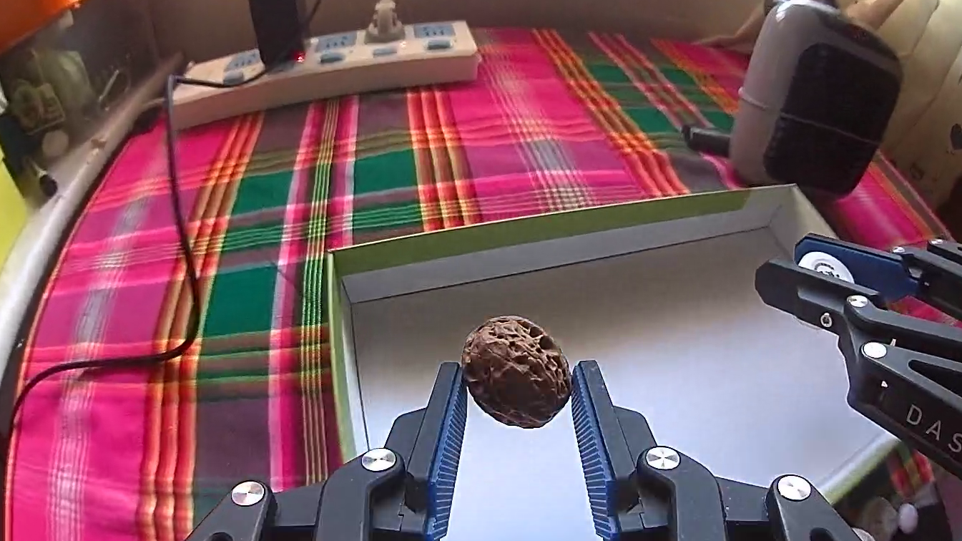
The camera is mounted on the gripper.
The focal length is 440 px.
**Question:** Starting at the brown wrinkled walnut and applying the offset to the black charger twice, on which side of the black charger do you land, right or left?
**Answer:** left

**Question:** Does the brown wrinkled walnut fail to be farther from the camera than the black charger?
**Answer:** yes

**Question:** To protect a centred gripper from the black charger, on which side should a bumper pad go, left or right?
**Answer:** left

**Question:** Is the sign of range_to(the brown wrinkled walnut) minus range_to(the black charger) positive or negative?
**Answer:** negative

